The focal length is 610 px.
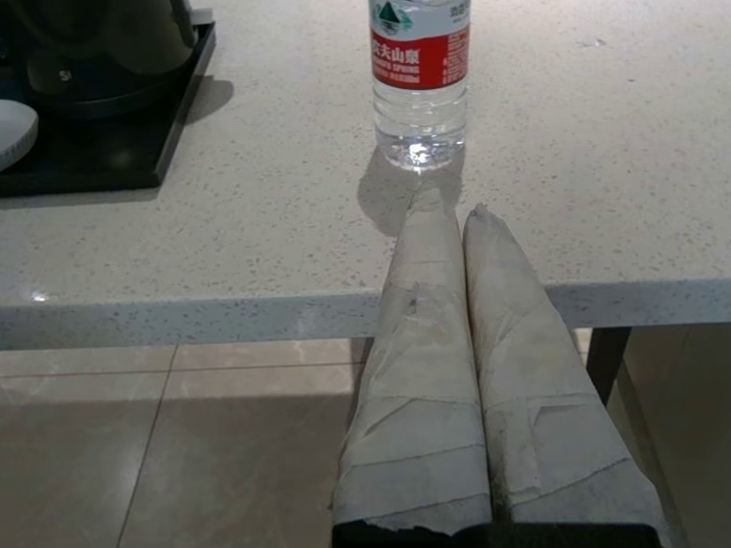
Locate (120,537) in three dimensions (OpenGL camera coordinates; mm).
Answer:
(-453, -489, -1159)

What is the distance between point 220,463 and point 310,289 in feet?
3.385

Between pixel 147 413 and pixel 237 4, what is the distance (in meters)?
0.994

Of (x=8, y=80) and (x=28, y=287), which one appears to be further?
(x=8, y=80)

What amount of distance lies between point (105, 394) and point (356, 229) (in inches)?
47.51

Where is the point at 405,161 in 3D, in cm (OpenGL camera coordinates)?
(2.5, 7.1, -38.4)

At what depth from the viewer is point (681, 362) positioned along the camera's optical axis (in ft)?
3.438

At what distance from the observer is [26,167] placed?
41.8 cm

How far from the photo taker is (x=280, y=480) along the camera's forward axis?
1204mm

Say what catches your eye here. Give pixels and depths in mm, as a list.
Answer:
- bottle (420,52): 338 mm

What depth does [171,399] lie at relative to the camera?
134.9 centimetres

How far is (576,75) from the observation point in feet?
1.490

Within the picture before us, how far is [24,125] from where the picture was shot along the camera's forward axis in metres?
0.435

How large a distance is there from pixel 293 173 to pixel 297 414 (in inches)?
38.95

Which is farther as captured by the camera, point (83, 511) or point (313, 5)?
point (83, 511)

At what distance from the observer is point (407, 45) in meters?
0.336

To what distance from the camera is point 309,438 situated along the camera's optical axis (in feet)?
4.141
